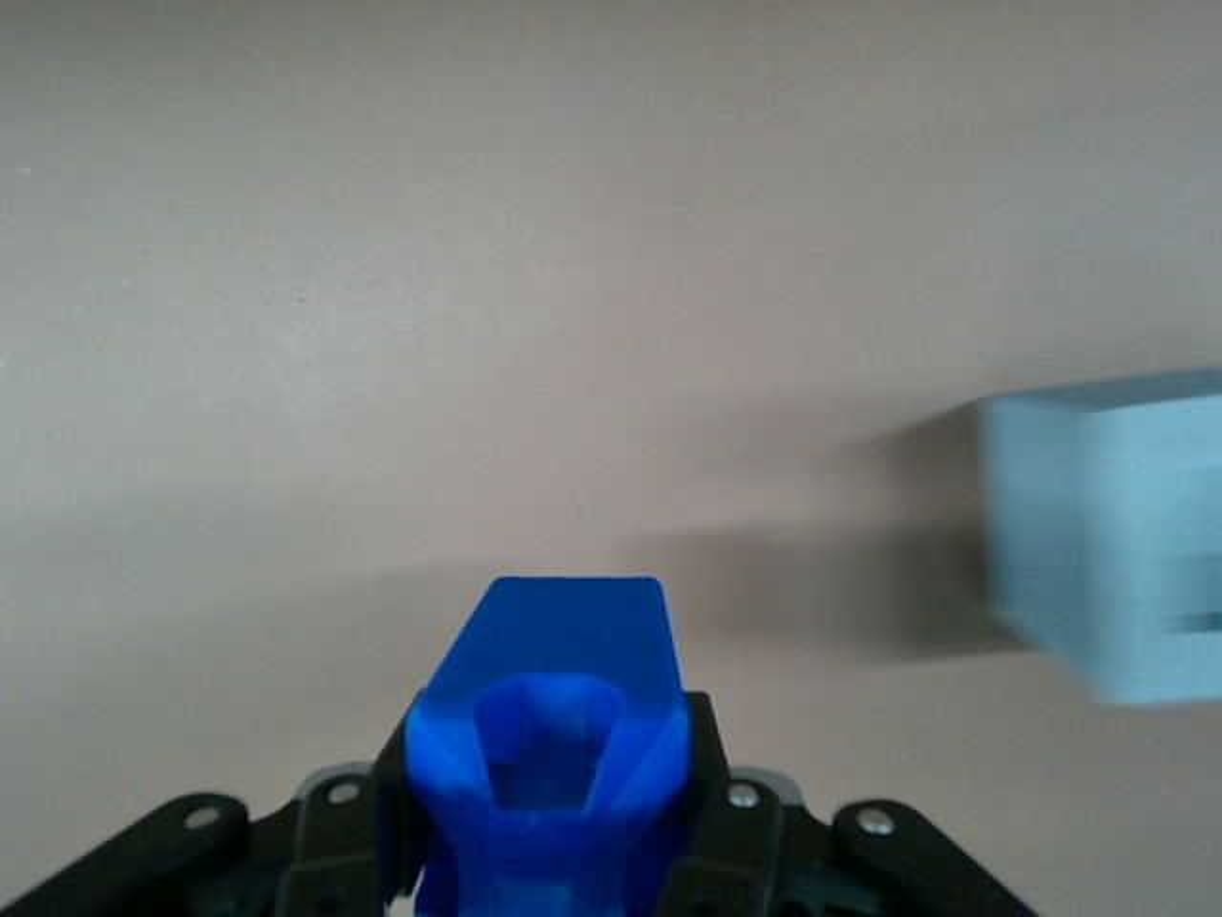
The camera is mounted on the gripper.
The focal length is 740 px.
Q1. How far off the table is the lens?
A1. The camera is at 288 mm.

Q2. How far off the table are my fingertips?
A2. The drop is 143 mm.

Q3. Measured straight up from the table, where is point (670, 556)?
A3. It's 0 mm up.

